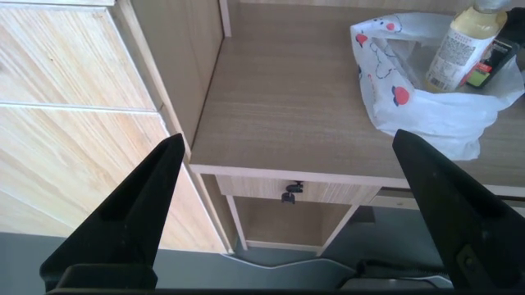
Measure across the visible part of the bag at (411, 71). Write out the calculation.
Actual size ≈ 26.1 cm
Endpoints: (350, 32), (493, 123)
Size in pixels = √((493 - 350)² + (123 - 32)²) = 169 px
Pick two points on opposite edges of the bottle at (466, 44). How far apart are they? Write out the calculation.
Actual size ≈ 6.3 cm
Endpoints: (448, 31), (482, 55)
Size in pixels = √((482 - 448)² + (55 - 31)²) = 42 px
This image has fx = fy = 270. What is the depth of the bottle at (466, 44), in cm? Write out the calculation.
Depth = focal length · actual size / size in pixels = 270 · 6.3 / 42 = 40.5 cm
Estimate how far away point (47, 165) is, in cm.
45.4
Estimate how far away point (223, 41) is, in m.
0.566
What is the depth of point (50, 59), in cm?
26.0
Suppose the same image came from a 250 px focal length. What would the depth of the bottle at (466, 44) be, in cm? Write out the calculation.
Depth = focal length · actual size / size in pixels = 250 · 6.3 / 42 = 37.5 cm
